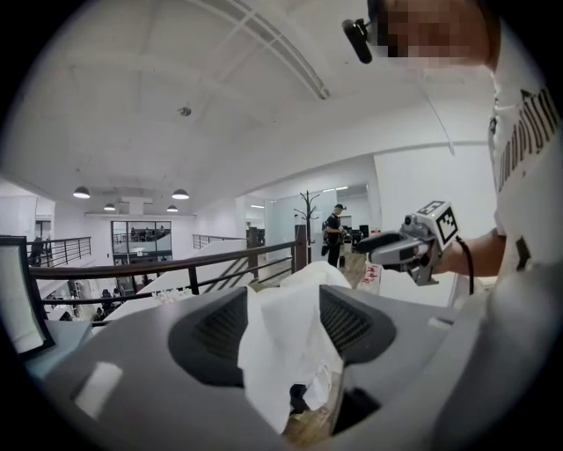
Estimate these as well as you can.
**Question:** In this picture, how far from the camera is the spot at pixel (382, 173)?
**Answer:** 1.38 meters

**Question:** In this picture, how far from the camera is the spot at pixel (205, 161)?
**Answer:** 3.80 meters

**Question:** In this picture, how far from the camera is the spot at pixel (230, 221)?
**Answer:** 3.93 meters

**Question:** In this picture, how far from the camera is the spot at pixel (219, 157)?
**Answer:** 3.72 meters

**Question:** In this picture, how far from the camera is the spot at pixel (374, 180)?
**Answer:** 2.83 meters

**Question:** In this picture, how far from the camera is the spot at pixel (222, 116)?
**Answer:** 2.21 meters

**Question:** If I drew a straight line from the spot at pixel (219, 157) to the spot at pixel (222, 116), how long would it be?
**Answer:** 1.68 meters

